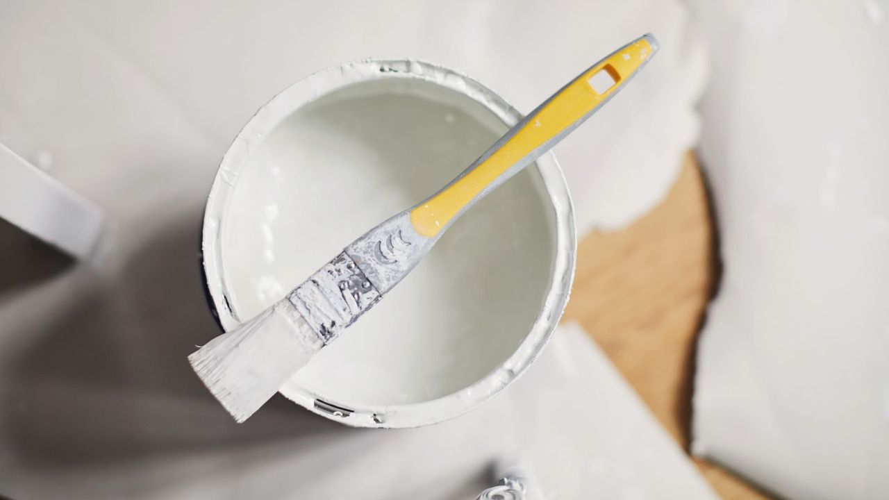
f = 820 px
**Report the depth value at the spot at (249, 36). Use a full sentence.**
The camera is separated from the spot at (249, 36) by 45.6 cm.

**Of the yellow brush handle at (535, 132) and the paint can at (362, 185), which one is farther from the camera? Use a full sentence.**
Checking the paint can at (362, 185) against the yellow brush handle at (535, 132), the farther from the camera turns out to be the paint can.

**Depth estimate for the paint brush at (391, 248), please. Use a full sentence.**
The distance from the camera to the paint brush at (391, 248) is 34.5 cm.

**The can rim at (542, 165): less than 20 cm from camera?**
No

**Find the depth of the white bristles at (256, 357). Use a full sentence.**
Looking through the camera, the white bristles at (256, 357) are about 31.8 cm away.

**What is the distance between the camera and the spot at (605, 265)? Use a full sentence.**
From the viewpoint of this photo, the spot at (605, 265) is 48.3 cm away.

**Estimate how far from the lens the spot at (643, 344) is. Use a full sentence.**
By my estimate, the spot at (643, 344) is 48.3 cm from the camera.

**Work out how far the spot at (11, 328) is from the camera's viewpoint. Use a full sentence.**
The spot at (11, 328) has a depth from the camera of 42.8 cm.

